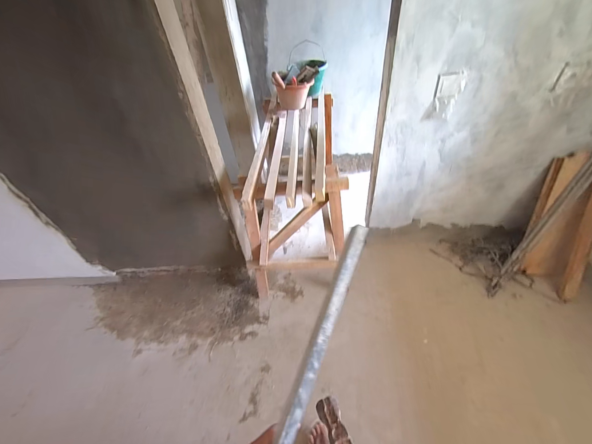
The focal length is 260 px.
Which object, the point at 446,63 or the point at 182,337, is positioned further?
the point at 182,337

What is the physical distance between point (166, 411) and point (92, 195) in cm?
111.3

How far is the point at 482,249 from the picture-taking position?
62.65 inches

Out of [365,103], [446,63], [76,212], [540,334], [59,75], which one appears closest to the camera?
[59,75]

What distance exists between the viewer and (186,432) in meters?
1.133

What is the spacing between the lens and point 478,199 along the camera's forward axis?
1.470m

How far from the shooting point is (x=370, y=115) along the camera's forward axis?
6.599 feet

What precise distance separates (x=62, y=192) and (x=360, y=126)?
1.956 metres

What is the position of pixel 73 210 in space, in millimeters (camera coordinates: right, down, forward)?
(-1154, -62, 1349)

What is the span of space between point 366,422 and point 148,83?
1.620 meters

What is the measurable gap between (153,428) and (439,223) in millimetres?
1835

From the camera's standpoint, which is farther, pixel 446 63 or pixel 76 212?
pixel 76 212

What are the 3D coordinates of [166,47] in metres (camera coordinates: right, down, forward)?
(-0.417, -0.560, 0.835)

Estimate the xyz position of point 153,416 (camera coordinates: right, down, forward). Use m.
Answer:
(-0.653, 0.890, 1.190)

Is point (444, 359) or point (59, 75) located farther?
point (444, 359)

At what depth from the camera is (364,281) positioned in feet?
5.056

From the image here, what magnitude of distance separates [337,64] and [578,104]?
1.296 metres

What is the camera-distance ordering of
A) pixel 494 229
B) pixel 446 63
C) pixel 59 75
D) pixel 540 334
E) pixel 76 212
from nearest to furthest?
pixel 59 75 → pixel 446 63 → pixel 540 334 → pixel 76 212 → pixel 494 229

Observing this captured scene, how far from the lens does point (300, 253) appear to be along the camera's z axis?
184.3 centimetres

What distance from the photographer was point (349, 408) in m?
1.170

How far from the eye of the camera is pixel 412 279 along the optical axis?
1567 mm

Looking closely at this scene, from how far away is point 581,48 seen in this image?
36.63 inches

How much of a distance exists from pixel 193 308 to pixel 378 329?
107.9 cm
